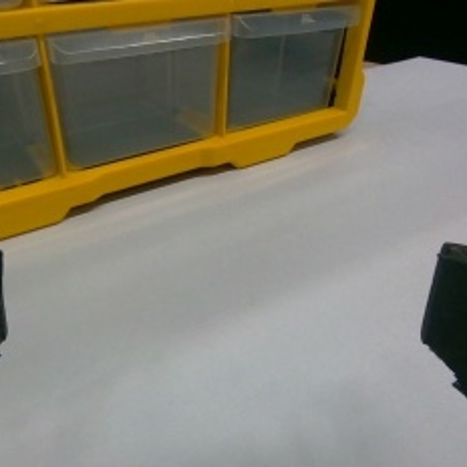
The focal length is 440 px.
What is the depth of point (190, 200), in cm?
29.9
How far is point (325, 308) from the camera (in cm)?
21.0
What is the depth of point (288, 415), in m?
0.164
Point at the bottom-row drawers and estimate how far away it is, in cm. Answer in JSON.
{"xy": [135, 91], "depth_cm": 27.6}
